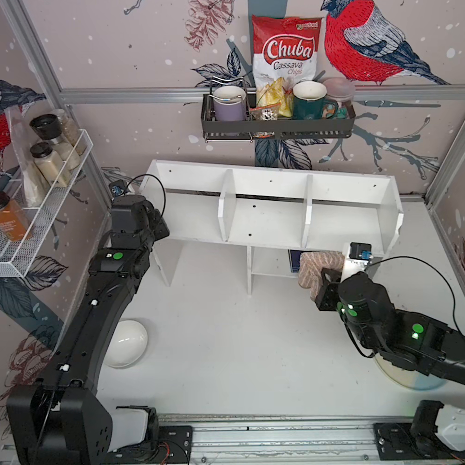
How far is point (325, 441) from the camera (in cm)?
75.9
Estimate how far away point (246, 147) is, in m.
1.135
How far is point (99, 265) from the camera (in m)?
0.548
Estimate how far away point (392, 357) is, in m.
0.511
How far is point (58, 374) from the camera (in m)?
0.415
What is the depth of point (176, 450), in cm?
73.2
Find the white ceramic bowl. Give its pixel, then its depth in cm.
(129, 343), 87.8 cm
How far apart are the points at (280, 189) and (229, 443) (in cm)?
60.2
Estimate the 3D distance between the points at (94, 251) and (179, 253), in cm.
31.3
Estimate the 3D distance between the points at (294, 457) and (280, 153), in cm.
87.3
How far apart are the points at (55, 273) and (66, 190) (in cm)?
27.6
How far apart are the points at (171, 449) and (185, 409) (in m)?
0.086
